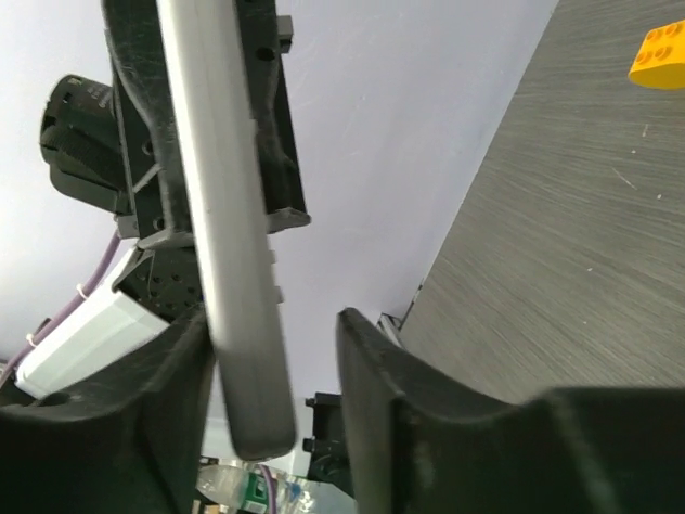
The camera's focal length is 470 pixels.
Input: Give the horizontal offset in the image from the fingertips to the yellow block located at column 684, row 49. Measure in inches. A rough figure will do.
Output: 11 in right, roughly.
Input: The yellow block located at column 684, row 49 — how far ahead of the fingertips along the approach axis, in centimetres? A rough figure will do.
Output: Around 24 cm to go.
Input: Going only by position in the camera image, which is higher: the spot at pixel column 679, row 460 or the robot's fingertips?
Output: In the camera image, the robot's fingertips appear higher than the spot at pixel column 679, row 460.
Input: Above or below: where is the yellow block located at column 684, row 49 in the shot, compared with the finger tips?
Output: In the shot, the yellow block located at column 684, row 49 is above the finger tips.
